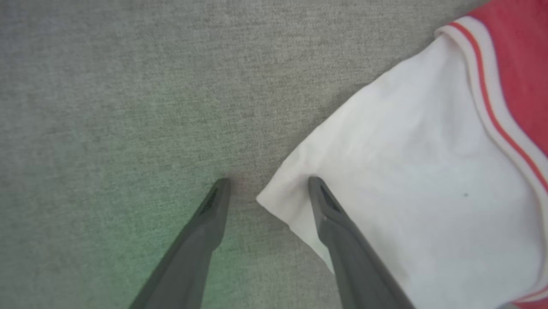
Compute the depth of the point at column 386, row 212 in camera coordinates.
A: 10.2 centimeters
B: 7.1 centimeters
-> A
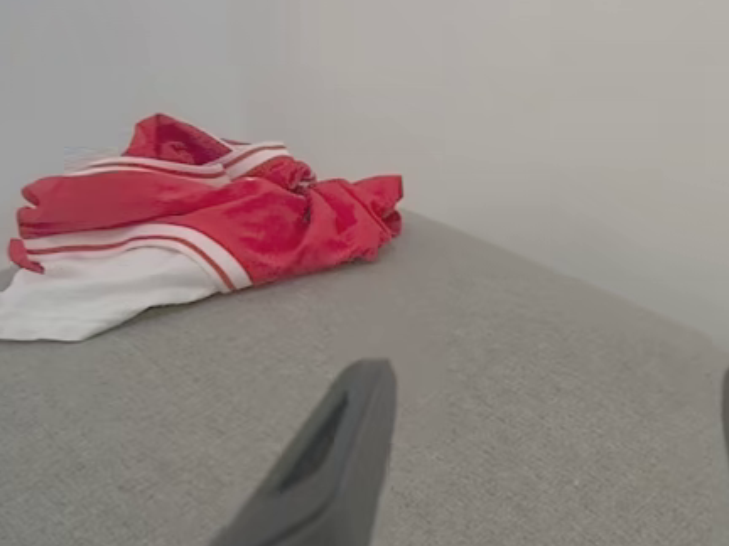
Compute the depth of the point at column 692, row 267 in camera coordinates.
A: 36.4 centimeters
B: 67.6 centimeters
-> B
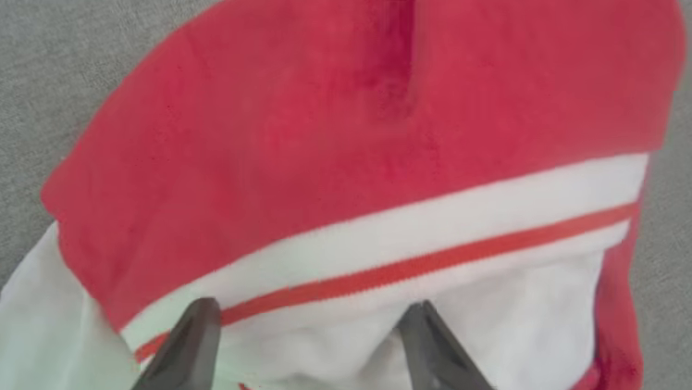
Compute the depth of the point at column 83, row 254 in camera coordinates.
A: 20.0 centimeters
B: 12.2 centimeters
-> B
